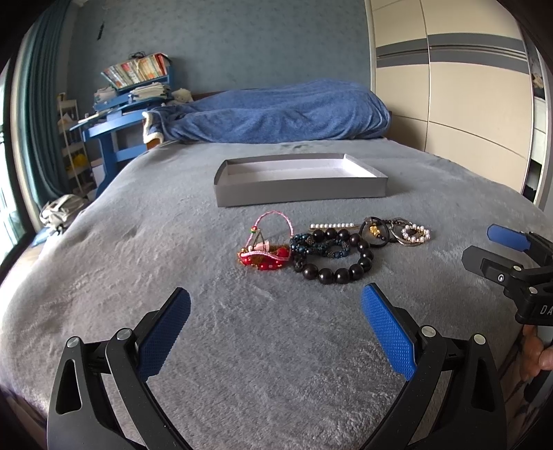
Input: Guess how far the pearl hair pin at (331, 225) is from the lens. Use cm.
Output: 25.9cm
Input: Which is closer to where the photo was taken from, the grey bed cover at (138, 242) or the shallow grey box at (300, 188)?
Output: the grey bed cover
Input: is the spot at (241, 351) behind the rumpled blue blanket at (276, 114) depth-wise
(yes/no)
Output: no
Input: Estimate how far from the lens the spot at (387, 68) is. Use cm.
Output: 139.6cm
Input: For this image, determine the depth of the spot at (319, 116). Use cm.
Output: 103.6cm
Input: Which one is more distant from the lens: the spot at (451, 214) or the spot at (150, 241)?
Output: the spot at (451, 214)
